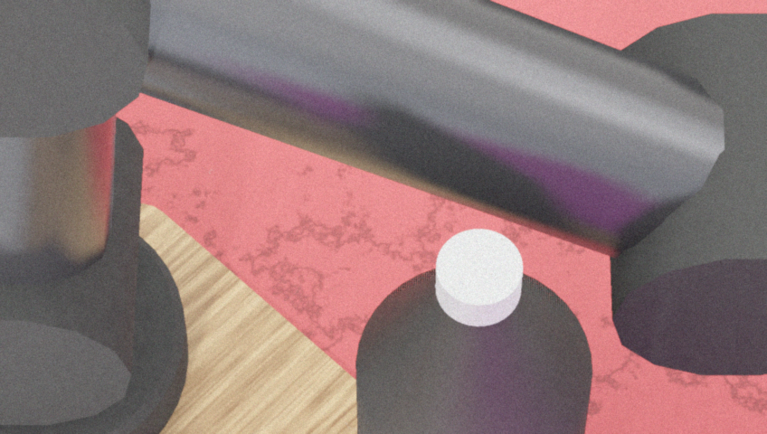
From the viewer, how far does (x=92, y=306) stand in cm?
117.7

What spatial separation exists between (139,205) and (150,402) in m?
0.093

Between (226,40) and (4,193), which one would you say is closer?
(226,40)

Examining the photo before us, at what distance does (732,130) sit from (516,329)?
0.146 metres

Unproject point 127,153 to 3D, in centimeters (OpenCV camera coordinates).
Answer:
(-11.1, -2.8, 122.7)

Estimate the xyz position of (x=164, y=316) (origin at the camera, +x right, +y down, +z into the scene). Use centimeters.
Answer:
(-9.9, 4.5, 128.6)

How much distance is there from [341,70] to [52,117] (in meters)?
0.105

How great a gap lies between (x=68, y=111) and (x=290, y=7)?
0.088 meters

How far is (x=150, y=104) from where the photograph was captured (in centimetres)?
138.4

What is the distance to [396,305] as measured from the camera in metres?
1.041

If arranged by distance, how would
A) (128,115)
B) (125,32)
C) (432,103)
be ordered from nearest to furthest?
(125,32) → (432,103) → (128,115)

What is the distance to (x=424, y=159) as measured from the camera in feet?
3.466

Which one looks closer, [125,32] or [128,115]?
[125,32]

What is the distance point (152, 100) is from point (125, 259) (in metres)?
0.192

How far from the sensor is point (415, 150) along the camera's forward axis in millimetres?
1052

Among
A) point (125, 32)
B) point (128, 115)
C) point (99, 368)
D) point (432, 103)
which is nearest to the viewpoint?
point (125, 32)

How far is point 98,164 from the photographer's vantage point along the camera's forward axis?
1.117 meters

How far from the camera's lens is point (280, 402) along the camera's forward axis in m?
1.304

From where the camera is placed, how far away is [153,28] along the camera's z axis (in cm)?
100.1

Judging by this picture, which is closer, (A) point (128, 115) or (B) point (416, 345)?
(B) point (416, 345)

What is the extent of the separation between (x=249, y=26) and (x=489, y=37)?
98 mm

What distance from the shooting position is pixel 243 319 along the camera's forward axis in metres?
1.325

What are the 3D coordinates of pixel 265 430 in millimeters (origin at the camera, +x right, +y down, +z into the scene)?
(-54, 98, 1297)
